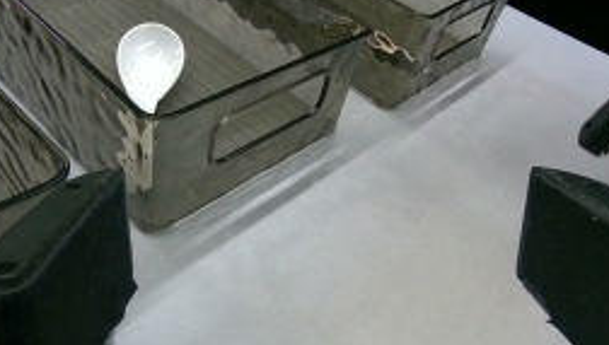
Query: Let me know the depth of the spot at (146,199). Roughly is fine. Use a full sentence.
Result: Looking through the camera, the spot at (146,199) is about 24 cm away.
Query: Where along the depth axis is the spot at (409,148), counting from the camera? Roughly is fine. Use a full sentence.
Result: The z-distance from the camera to the spot at (409,148) is 35 cm.
Query: Measure the straight-line distance from the spot at (114,201) to the spot at (409,148). Roughly is fine. Use a full sentence.
Result: The spot at (114,201) and the spot at (409,148) sit about 28 cm from each other.
Query: I'd like the distance from the camera to the spot at (213,310). Roughly is fine. Use a full sentence.
Result: The spot at (213,310) lies at roughly 24 cm from the camera.
Query: how far the spot at (213,310) from the spot at (146,199)
Roughly is fine. Use a full sentence.
Result: The spot at (146,199) lies at a distance from the spot at (213,310) of about 6 cm.
Query: Of the spot at (114,201) and the spot at (390,297), which lies nearer to the camera? Use a full sentence.
Result: In the comparison between the spot at (114,201) and the spot at (390,297), the closer to the camera is the spot at (114,201).
